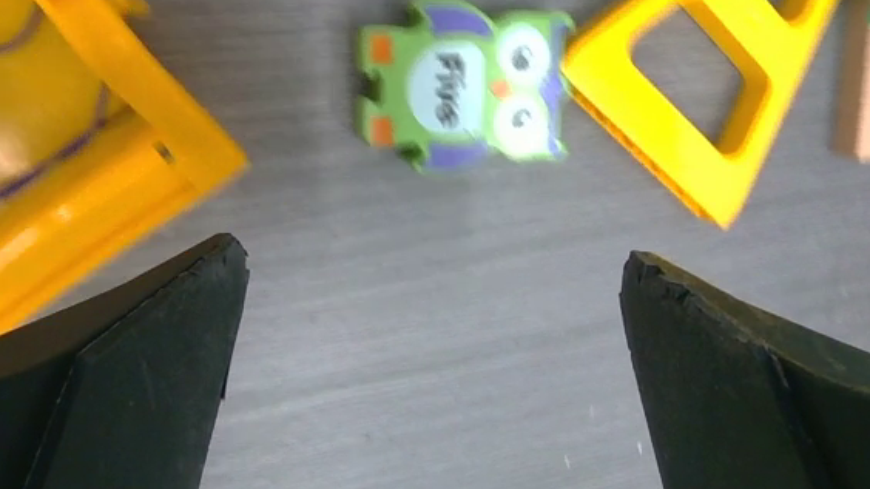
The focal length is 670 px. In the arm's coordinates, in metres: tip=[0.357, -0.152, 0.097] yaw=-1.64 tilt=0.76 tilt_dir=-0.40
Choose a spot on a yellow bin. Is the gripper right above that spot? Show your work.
Yellow bin: at (0, 145)
Spot straight below the gripper: (362, 196)
Offset right in the image ≈ -0.106 m
Offset up in the image ≈ 0.021 m
Image right, in the arm's axes = (cos(yaw), sin(yaw)) = (cos(-1.64), sin(-1.64)) = (-0.069, -0.998)
Image up, in the arm's axes = (-sin(yaw), cos(yaw)) = (0.998, -0.069)
Move = offset right × image right + offset up × image up = -0.106 × (-0.069, -0.998) + 0.021 × (0.998, -0.069) = (0.028, 0.104) m
New position = tip + move = (0.357, -0.152) + (0.028, 0.104) = (0.385, -0.048) m
Length of the move = √(0.028² + 0.104²) = 0.108 m
Lined up (within 0.02 m)? 0.108 ≥ 0.02, so no
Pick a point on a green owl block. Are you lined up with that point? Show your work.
Green owl block: at (465, 96)
Spot straight below the gripper: (362, 196)
Offset right in the image ≈ 0.031 m
Offset up in the image ≈ 0.034 m
Image right, in the arm's axes = (cos(yaw), sin(yaw)) = (cos(-1.64), sin(-1.64)) = (-0.069, -0.998)
Image up, in the arm's axes = (-sin(yaw), cos(yaw)) = (0.998, -0.069)
Move = offset right × image right + offset up × image up = 0.031 × (-0.069, -0.998) + 0.034 × (0.998, -0.069) = (0.032, -0.033) m
New position = tip + move = (0.357, -0.152) + (0.032, -0.033) = (0.389, -0.185) m
Length of the move = √(0.032² + (-0.033)²) = 0.046 m
Lined up (within 0.02 m)? 0.046 ≥ 0.02, so no
